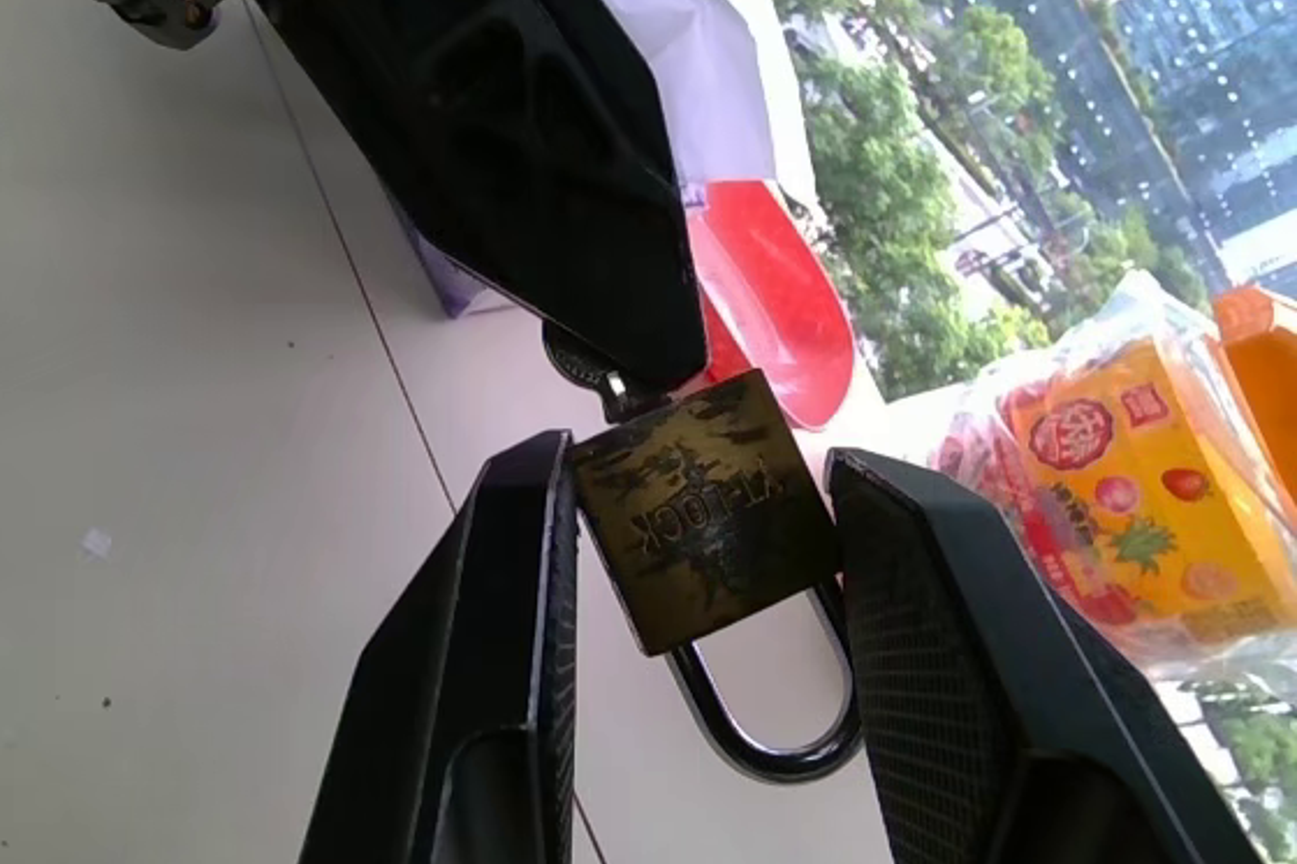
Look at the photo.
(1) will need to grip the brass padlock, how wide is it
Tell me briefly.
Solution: A gripper closing on the brass padlock needs an opening of about 2.4 centimeters.
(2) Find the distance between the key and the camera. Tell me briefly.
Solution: Seen from the camera, the key lies at a depth of 10.0 centimeters.
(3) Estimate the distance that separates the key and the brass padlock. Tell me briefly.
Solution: The key and the brass padlock sit about 2.1 centimeters from each other.
